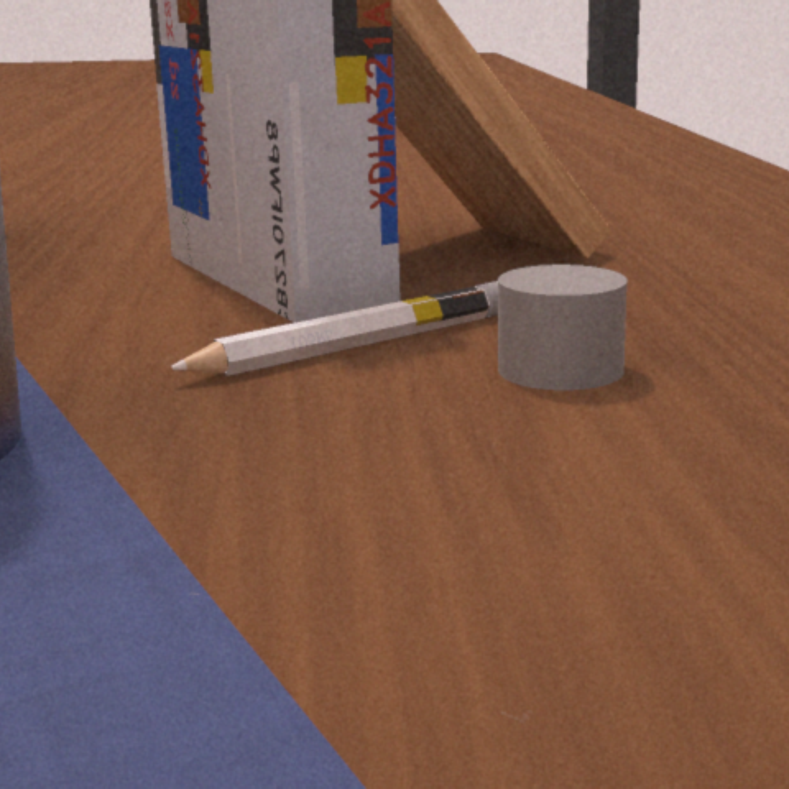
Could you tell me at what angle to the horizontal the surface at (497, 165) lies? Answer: 49 deg
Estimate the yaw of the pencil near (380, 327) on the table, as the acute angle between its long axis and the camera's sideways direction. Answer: 35 deg
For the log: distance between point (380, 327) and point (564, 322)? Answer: 60 millimetres
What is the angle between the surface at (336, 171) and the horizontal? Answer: 90 deg
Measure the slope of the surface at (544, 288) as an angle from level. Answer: 2 deg
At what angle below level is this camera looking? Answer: 19 deg
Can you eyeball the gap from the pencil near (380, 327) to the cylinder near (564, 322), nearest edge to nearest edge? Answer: 30 millimetres
